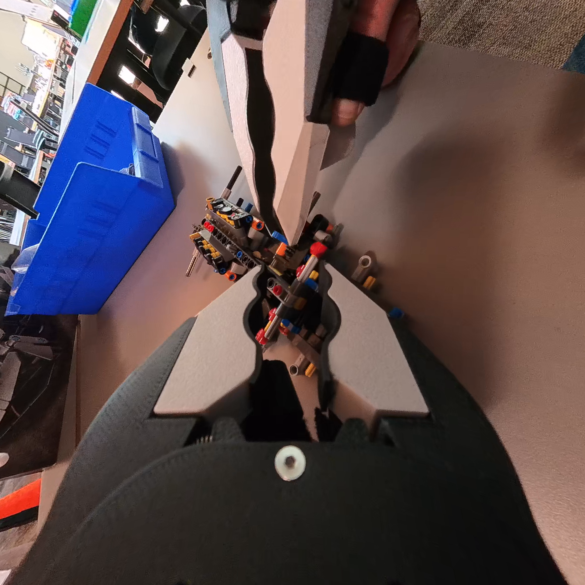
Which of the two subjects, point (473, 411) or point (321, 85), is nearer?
point (473, 411)

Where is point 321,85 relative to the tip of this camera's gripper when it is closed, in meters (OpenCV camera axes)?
(0.011, -0.065, -0.056)

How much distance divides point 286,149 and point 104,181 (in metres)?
0.251

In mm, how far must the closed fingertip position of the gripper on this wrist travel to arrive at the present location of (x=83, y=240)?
307

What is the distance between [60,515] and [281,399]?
0.132m

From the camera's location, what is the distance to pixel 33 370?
41.3 centimetres

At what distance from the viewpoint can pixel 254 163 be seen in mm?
137

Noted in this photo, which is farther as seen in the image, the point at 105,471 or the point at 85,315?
the point at 85,315

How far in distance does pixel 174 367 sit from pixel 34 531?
434.7cm

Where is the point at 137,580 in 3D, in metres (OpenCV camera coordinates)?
(-0.023, 0.043, 0.036)

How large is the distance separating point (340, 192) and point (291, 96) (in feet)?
0.263

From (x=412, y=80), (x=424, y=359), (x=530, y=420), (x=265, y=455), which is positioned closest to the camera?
(x=265, y=455)

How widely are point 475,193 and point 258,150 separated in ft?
0.382

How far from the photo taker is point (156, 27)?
5.561 ft

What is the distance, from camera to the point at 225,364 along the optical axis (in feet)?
0.244

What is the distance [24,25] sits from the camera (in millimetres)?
3982

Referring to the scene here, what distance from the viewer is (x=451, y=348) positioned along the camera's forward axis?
118mm

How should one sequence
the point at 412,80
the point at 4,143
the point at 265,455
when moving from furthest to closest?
the point at 4,143 → the point at 412,80 → the point at 265,455

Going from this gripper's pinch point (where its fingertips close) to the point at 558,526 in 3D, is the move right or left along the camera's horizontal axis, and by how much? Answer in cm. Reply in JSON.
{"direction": "right", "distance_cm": 9.5}

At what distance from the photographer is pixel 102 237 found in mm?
315

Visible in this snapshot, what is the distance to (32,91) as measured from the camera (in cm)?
425.5

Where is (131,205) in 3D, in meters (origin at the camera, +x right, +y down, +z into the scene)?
(-0.195, -0.106, 0.297)

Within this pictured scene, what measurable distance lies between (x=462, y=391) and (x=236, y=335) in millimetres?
69

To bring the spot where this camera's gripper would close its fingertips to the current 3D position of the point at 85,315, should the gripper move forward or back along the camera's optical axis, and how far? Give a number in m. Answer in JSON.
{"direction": "forward", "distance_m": 0.314}

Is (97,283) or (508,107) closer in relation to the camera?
(508,107)

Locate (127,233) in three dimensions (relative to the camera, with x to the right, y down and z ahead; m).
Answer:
(-0.219, -0.078, 0.327)

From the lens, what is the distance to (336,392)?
0.227ft
